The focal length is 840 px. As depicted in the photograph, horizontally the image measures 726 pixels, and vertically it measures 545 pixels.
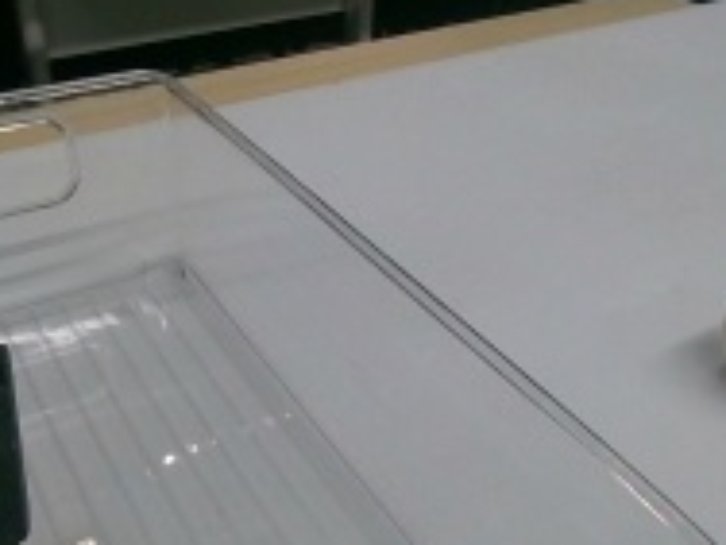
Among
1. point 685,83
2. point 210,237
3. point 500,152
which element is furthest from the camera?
point 685,83

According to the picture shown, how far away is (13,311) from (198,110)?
105 mm

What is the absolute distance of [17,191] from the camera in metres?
0.379

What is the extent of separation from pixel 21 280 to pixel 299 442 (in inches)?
5.41

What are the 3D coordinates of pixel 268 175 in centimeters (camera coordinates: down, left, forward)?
(-2.7, 2.7, 24.3)

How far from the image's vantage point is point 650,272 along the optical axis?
35.1cm

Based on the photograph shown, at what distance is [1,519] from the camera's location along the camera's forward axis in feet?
0.259

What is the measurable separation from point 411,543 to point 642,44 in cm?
45.1

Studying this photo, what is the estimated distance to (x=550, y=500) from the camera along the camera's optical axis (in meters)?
0.176

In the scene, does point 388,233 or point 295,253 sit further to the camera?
point 388,233

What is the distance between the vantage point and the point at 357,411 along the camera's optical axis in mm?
264

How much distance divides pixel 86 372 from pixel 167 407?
34mm

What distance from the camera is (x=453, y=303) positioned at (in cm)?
32.7

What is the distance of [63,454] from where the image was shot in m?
0.249

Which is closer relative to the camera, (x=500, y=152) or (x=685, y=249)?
(x=685, y=249)

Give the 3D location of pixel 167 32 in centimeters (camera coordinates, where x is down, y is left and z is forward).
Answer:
(-51.3, 42.1, 183.4)

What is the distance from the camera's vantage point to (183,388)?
0.276 metres

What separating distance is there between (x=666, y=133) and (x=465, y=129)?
0.112 meters

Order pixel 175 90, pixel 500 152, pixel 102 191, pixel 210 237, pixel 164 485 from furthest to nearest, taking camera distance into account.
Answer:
pixel 500 152
pixel 210 237
pixel 102 191
pixel 175 90
pixel 164 485

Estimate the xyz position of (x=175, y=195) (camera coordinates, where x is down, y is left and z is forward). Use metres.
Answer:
(-0.029, 0.072, 0.322)

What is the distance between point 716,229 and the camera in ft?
1.257

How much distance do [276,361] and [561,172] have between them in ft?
0.658
